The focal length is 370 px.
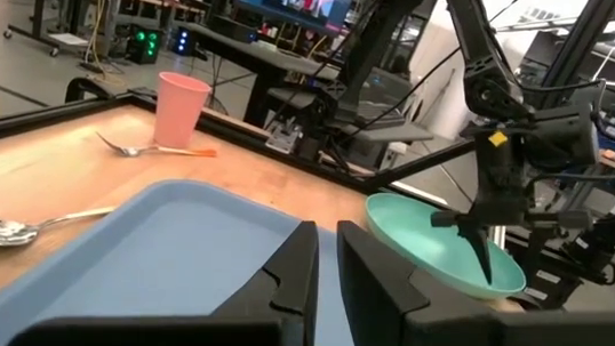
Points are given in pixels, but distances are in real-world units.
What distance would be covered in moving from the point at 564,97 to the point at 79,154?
0.769 meters

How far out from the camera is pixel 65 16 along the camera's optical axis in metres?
3.925

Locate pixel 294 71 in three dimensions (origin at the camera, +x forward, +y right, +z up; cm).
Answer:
(110.9, -4.1, 30.6)

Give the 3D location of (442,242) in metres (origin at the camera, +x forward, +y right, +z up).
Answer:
(0.616, 0.220, -0.114)

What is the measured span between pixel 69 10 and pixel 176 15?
1.281 m

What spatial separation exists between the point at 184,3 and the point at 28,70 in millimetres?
2275

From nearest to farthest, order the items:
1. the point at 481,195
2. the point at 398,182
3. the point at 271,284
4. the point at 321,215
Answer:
the point at 271,284 < the point at 481,195 < the point at 321,215 < the point at 398,182

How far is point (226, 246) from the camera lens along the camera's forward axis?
407mm

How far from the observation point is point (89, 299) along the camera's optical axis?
277 mm

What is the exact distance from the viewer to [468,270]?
56.6 centimetres

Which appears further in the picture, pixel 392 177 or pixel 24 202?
pixel 392 177

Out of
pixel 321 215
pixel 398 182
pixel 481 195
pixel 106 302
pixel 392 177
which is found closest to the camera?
pixel 106 302

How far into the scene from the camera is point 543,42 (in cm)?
376.9

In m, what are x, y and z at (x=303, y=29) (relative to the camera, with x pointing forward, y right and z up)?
(1.435, -0.017, 0.562)

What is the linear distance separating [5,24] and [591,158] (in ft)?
17.594

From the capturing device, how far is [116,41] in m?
4.339

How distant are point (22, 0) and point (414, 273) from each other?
6133 millimetres

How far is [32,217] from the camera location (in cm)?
33.1

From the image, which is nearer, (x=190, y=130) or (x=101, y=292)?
(x=101, y=292)

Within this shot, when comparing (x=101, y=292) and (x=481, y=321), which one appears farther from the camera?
(x=101, y=292)

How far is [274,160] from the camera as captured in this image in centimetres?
72.8

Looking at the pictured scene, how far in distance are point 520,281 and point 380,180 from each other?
29.8 cm

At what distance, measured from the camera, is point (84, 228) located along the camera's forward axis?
34.7 centimetres
